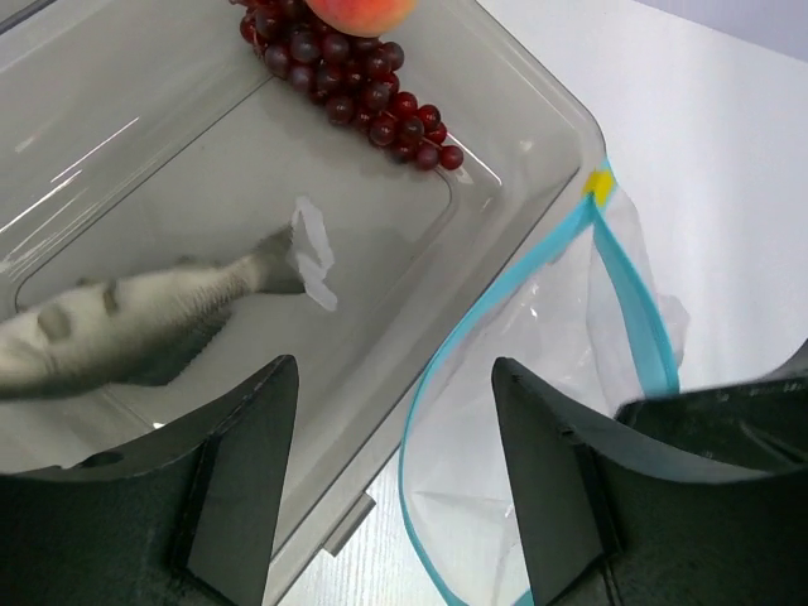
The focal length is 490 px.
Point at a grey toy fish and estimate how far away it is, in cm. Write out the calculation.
Pixel: (130, 347)
Endpoints: (136, 276), (165, 384)
Size in the image = sqrt((165 - 136)^2 + (384 - 276)^2) = 112 px
Actual size ≈ 7.4 cm
Depth = focal length * actual size / size in the image = 490 * 7.4 / 112 = 32.4 cm
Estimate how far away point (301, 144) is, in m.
0.384
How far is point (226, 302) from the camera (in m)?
0.342
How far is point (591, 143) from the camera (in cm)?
35.3
